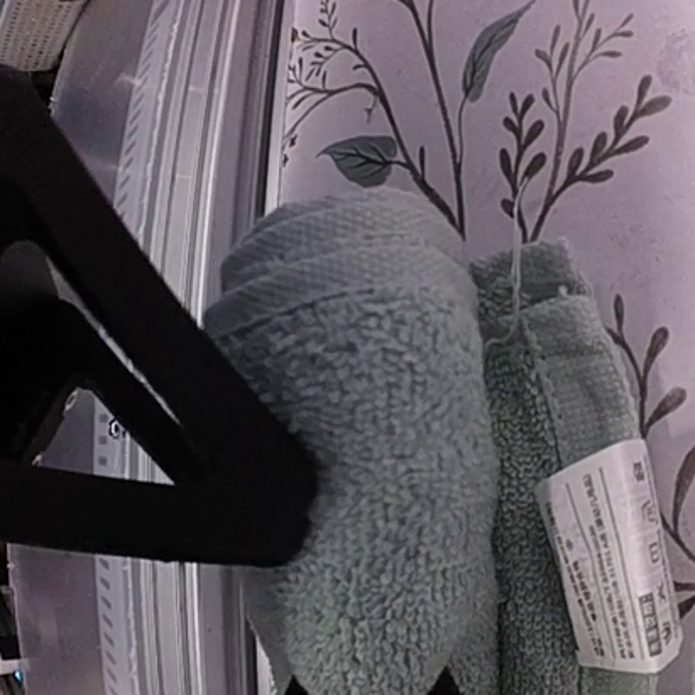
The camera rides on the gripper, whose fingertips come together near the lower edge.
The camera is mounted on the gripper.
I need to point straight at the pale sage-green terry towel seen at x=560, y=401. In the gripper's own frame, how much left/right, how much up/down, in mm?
right: 32; up: 46
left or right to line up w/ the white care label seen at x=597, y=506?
right
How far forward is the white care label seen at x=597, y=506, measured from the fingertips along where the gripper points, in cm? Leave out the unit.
0.6
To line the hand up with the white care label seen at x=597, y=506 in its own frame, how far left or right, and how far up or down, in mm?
right: 35; up: 35
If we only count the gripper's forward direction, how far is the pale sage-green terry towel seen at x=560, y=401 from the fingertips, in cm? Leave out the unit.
2.2
